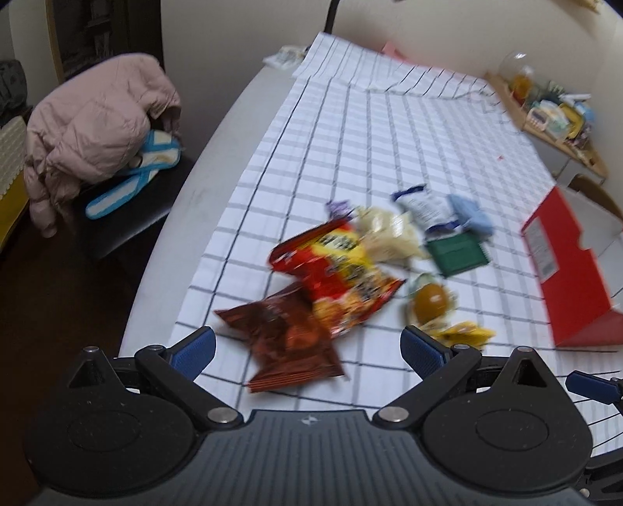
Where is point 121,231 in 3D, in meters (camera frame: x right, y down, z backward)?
(-0.498, -0.075, -0.657)

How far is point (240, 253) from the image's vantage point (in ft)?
0.98

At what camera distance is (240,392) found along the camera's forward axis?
0.22m

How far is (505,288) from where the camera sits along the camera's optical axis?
0.32m

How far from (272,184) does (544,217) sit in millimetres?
407

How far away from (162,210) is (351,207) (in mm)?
579

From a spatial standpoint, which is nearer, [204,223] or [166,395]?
[166,395]

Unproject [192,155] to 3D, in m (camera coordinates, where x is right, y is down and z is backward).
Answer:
(-0.561, -0.498, -1.262)

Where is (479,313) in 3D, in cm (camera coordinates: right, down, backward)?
(19.8, 6.3, -29.4)

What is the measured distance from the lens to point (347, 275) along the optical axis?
238 millimetres

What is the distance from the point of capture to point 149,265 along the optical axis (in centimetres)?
27.7

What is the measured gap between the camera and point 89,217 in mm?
655

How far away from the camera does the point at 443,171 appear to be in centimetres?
45.0

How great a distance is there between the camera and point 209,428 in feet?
0.18

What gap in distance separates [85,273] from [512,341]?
1.44 meters

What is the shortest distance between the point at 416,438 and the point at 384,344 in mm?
219

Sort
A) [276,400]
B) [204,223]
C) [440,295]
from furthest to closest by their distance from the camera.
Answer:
1. [204,223]
2. [440,295]
3. [276,400]

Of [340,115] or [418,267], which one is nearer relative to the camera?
[418,267]

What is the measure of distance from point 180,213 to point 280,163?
0.16 meters

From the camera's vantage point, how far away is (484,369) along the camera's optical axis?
80mm

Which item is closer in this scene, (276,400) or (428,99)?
(276,400)

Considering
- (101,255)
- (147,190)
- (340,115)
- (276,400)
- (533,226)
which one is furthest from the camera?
(147,190)

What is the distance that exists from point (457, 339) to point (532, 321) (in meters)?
0.16
